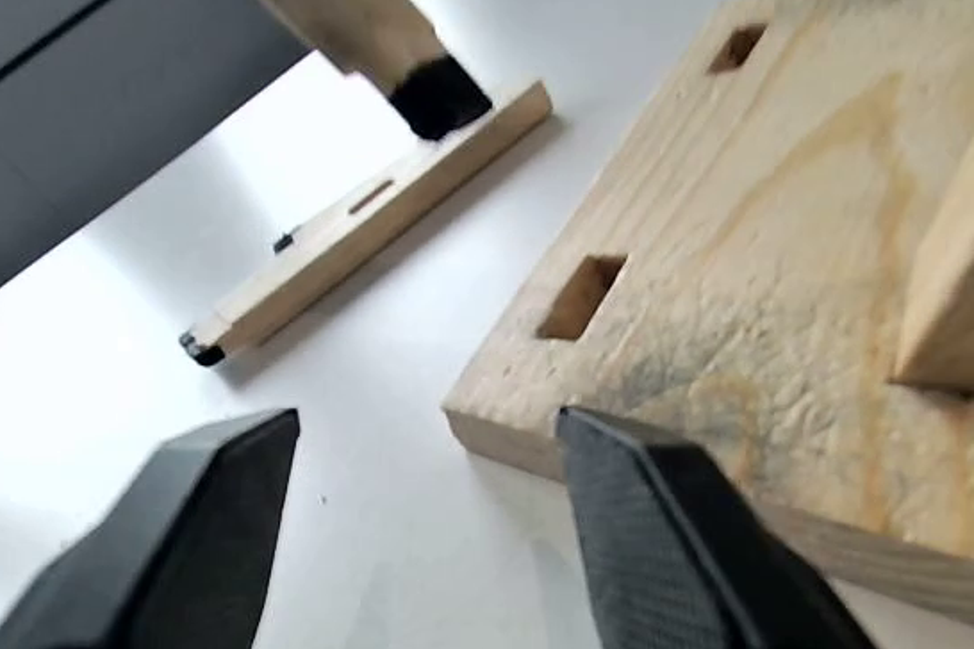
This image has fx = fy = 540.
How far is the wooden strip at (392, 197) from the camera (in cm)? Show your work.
Actual span ~ 23.8 cm
Endpoints: (193, 354), (539, 82)
Span in pixels = sqrt((539 - 193)**2 + (354 - 82)**2) = 440 px
Distance from the camera = focal length * actual span / span in pixels = 540 * 23.8 / 440 = 29.2 cm
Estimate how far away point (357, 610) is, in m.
0.160
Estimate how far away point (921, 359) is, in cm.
9.8
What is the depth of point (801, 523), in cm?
10.2
